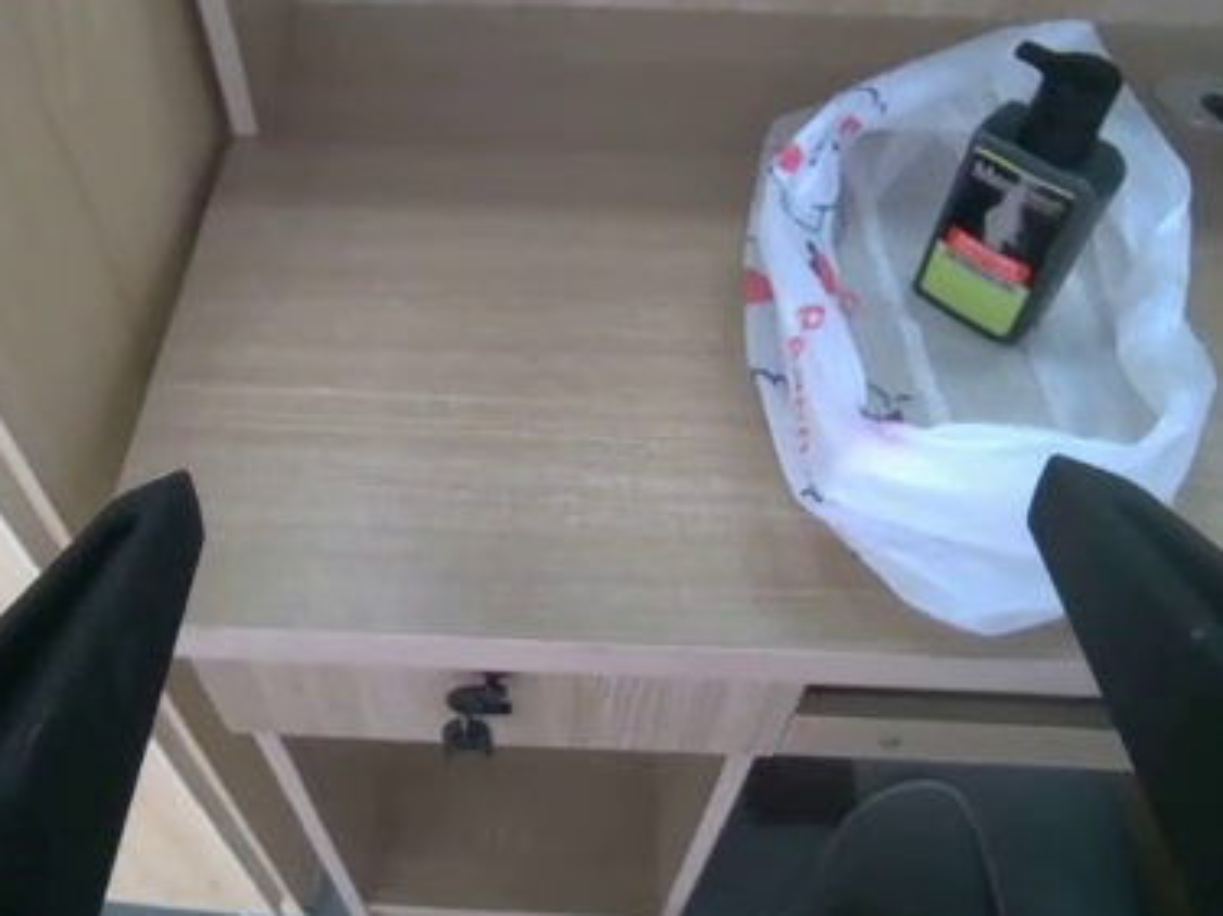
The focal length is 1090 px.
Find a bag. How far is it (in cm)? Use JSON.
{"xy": [953, 431], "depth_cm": 38.7}
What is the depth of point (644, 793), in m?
1.029
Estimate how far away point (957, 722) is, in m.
0.535
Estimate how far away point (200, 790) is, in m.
0.750
